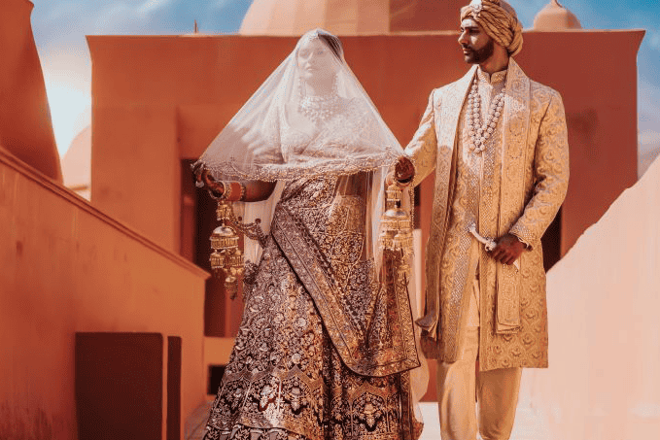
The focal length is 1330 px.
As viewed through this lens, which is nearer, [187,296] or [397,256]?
[397,256]

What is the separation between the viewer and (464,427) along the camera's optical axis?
5523 millimetres

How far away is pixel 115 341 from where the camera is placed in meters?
6.42

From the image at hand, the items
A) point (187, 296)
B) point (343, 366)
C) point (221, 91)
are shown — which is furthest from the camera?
point (221, 91)

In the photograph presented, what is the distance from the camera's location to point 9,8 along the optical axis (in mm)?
8421

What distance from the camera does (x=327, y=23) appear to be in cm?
1817

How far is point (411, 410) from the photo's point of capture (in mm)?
5743

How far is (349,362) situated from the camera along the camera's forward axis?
5563mm

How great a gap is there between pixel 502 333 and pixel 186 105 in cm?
1082

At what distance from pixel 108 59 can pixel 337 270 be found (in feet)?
36.6

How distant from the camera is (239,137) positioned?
6058 millimetres

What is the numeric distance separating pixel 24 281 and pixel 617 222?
2.71m

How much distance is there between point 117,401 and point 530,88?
2434mm

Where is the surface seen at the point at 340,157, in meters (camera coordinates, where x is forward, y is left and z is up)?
(5.85, -0.05, 0.27)

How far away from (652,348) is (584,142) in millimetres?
10832

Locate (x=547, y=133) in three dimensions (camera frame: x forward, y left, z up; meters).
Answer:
(5.93, -0.97, 0.39)

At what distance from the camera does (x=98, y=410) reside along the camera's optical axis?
6.39 meters

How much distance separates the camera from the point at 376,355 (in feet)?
18.5

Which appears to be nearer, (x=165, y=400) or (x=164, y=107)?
(x=165, y=400)

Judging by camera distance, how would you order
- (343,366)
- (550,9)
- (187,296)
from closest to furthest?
(343,366) < (187,296) < (550,9)

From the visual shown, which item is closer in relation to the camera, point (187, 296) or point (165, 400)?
point (165, 400)

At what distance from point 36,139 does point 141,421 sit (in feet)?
9.65

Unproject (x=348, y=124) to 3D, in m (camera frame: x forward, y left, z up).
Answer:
(5.97, -0.08, 0.43)
